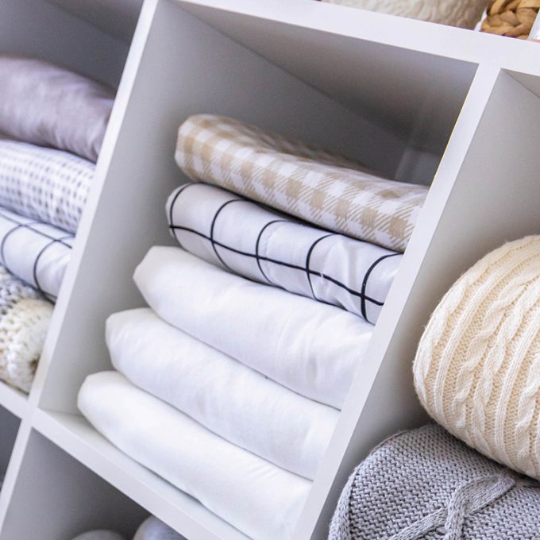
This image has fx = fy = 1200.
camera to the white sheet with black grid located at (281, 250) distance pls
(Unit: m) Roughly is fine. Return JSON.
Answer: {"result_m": 1.2}
